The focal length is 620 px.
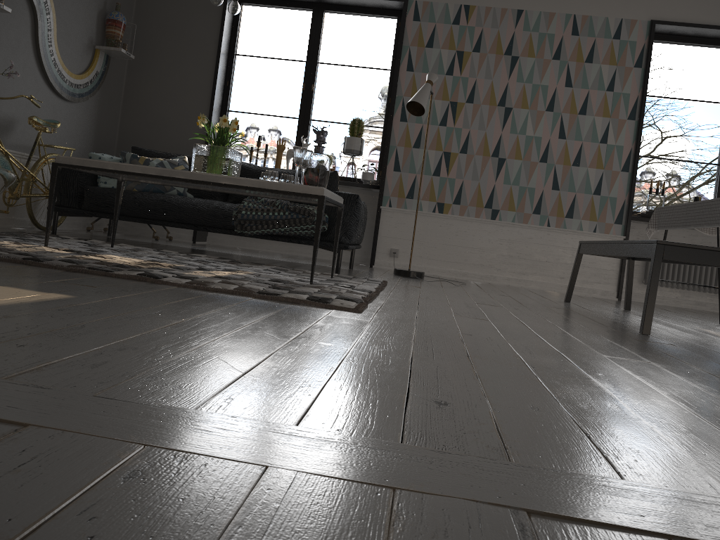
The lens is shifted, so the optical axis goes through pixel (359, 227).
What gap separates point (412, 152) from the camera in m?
6.01

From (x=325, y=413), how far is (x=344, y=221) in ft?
11.1

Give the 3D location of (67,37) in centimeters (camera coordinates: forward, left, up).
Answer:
(531, 250, 162)

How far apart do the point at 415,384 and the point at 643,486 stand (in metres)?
0.53

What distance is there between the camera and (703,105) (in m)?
35.3

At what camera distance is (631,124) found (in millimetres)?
5799

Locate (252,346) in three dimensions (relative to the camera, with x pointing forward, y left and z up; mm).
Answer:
(1472, 255, -283)

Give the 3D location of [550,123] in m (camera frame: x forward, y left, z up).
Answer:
(5.88, -1.80, 0.98)

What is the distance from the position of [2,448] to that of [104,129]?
588 cm

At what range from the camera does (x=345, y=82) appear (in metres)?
37.5

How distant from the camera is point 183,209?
446cm

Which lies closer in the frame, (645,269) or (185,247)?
(185,247)

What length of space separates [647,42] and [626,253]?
326 cm

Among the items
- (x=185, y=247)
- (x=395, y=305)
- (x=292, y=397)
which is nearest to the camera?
(x=292, y=397)

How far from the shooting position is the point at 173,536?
572 mm

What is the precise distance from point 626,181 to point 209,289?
4582 millimetres

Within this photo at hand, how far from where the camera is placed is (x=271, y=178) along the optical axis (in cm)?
349

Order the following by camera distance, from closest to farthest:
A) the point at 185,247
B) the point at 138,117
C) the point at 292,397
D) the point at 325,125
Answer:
the point at 292,397 → the point at 185,247 → the point at 138,117 → the point at 325,125

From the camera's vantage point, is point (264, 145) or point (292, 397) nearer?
point (292, 397)

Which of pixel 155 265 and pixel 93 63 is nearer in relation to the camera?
pixel 155 265

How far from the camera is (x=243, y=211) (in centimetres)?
440

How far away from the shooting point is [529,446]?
979 mm

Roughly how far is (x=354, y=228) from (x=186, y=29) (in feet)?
10.5
